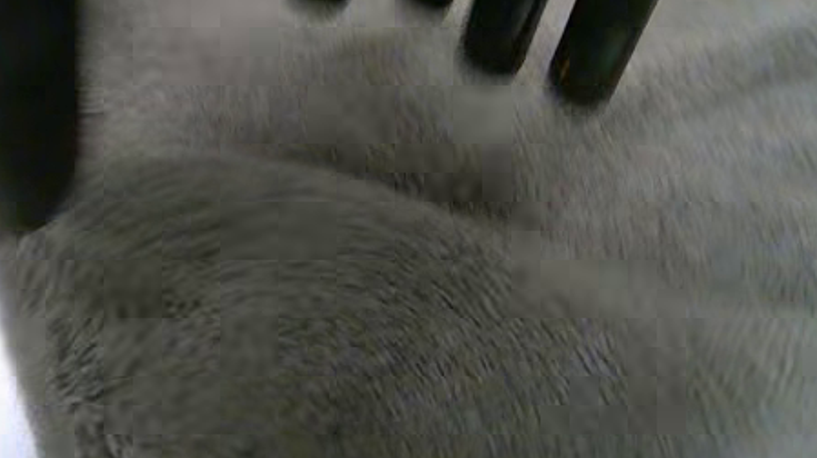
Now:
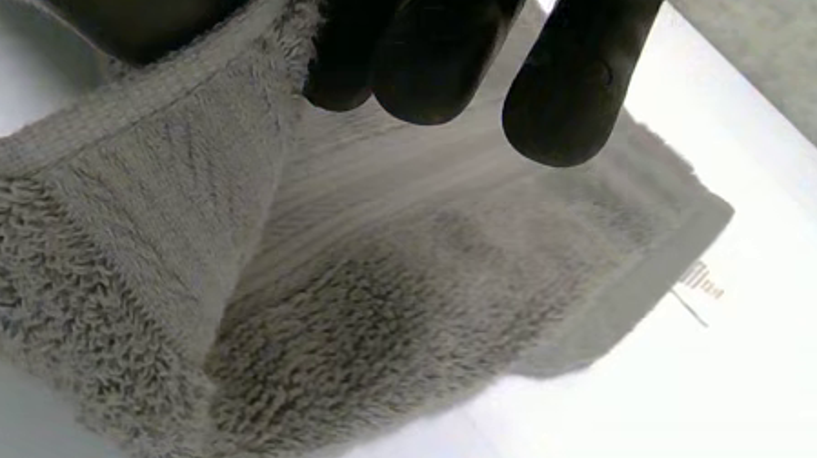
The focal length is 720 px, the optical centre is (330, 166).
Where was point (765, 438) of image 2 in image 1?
out of view
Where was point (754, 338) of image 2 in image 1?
out of view
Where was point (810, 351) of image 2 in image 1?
out of view
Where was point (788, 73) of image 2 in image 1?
out of view
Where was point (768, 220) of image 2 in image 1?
out of view
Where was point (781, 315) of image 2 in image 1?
out of view
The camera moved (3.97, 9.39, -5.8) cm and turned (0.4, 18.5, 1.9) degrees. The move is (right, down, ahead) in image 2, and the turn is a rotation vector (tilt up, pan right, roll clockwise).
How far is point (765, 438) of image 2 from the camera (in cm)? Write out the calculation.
Same point in image 1: out of view, so can't triangulate
Depth: about 33.7 cm
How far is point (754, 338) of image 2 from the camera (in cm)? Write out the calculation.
Same point in image 1: out of view, so can't triangulate
Depth: about 37.8 cm
